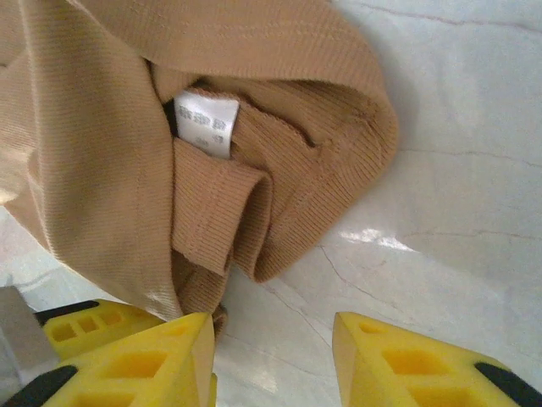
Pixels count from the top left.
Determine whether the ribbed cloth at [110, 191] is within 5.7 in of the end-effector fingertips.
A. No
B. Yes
B
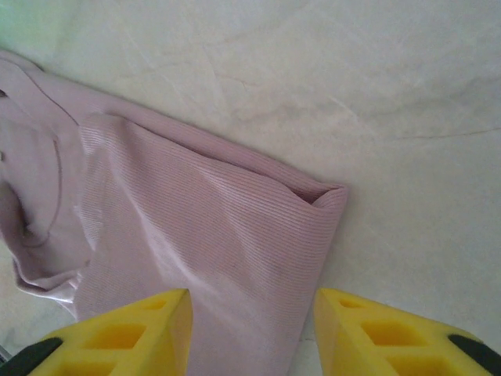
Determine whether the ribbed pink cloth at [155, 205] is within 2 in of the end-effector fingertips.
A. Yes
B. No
B
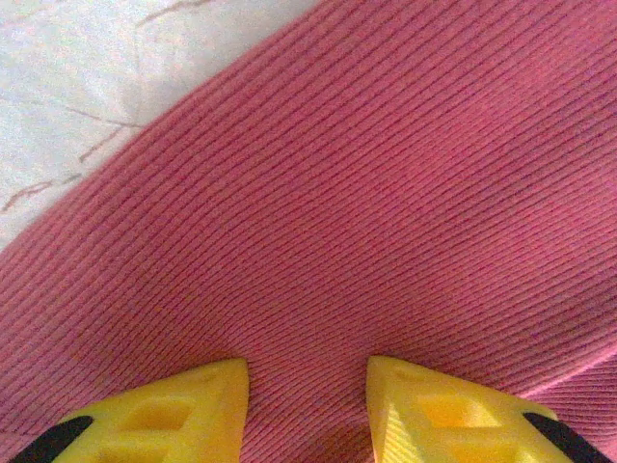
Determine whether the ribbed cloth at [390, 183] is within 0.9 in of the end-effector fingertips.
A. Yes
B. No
B
